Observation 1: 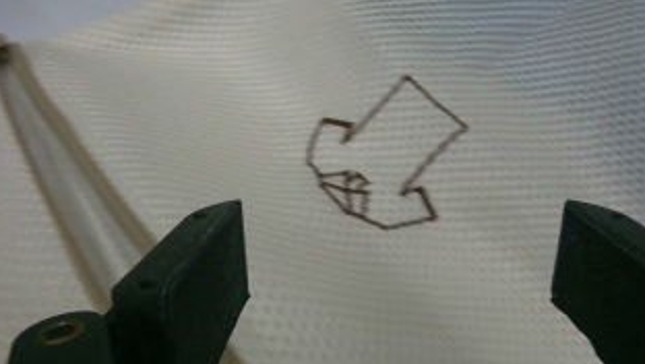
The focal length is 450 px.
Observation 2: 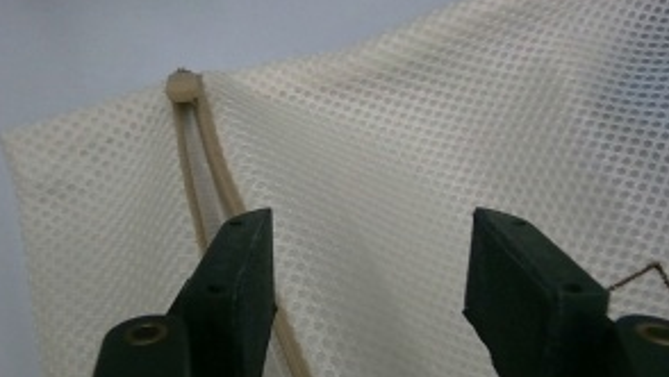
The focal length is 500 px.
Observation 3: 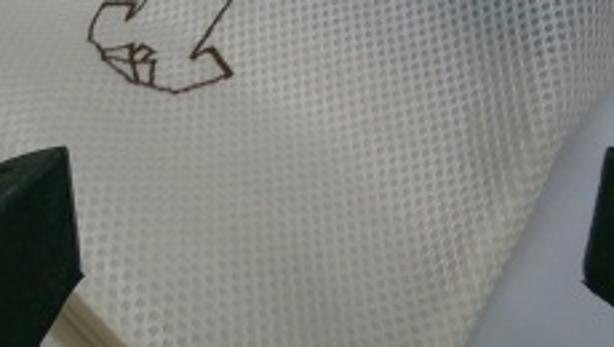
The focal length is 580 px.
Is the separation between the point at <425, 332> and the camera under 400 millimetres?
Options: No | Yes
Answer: Yes
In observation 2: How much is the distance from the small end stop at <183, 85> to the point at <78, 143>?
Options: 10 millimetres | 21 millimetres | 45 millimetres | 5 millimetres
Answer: 45 millimetres
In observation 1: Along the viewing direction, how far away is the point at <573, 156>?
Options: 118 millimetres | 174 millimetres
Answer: 174 millimetres
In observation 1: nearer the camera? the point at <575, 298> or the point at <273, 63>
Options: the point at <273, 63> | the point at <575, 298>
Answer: the point at <575, 298>
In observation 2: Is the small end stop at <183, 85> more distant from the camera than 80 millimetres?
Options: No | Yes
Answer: Yes
